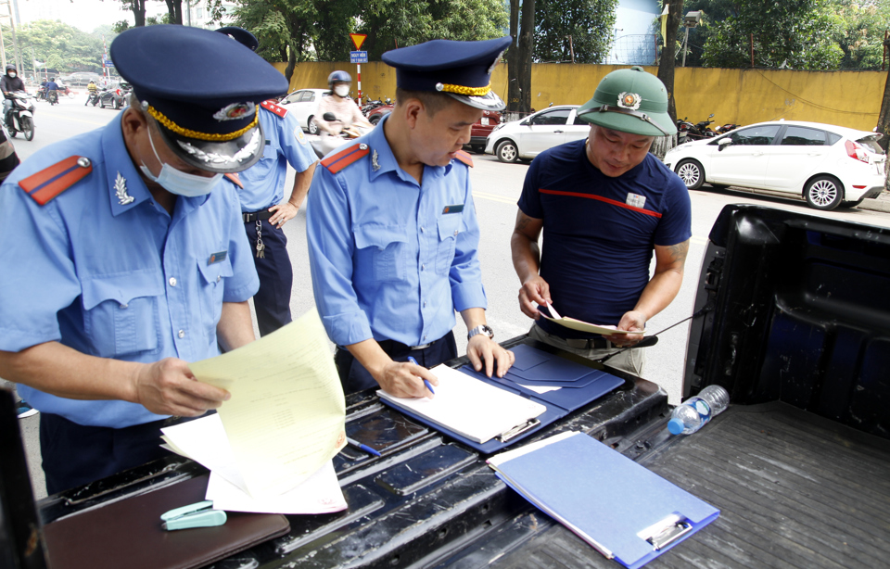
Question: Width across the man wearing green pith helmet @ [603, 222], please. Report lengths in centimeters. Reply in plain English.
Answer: 44 cm wide.

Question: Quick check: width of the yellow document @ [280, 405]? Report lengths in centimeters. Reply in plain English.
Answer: Just about 22 cm.

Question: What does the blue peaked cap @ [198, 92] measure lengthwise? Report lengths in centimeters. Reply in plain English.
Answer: About 29 cm.

